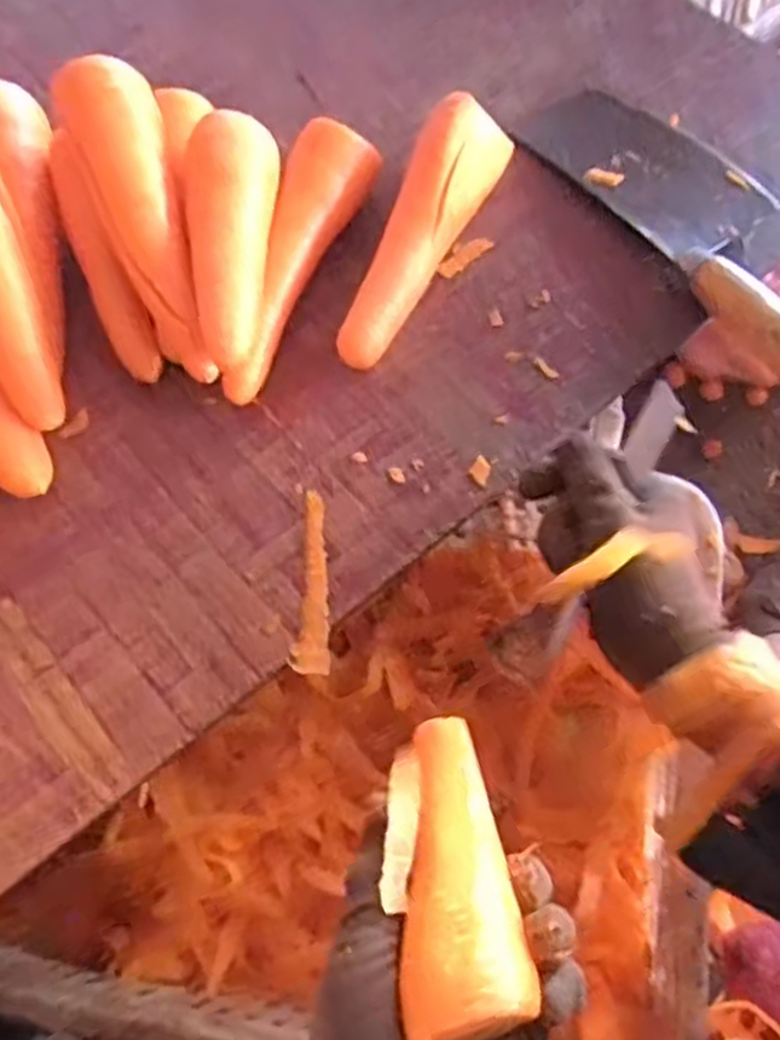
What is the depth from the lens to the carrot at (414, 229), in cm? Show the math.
Edge pixels: (483, 107), (354, 369)
Physical size parallel to the image plane ≈ 17.8 cm
Size in the image = sqrt((483 - 354)^2 + (369 - 107)^2) = 292 px
Focal length ≈ 860 px
Depth = focal length * physical size / size in the image = 860 * 17.8 / 292 = 52.4 cm
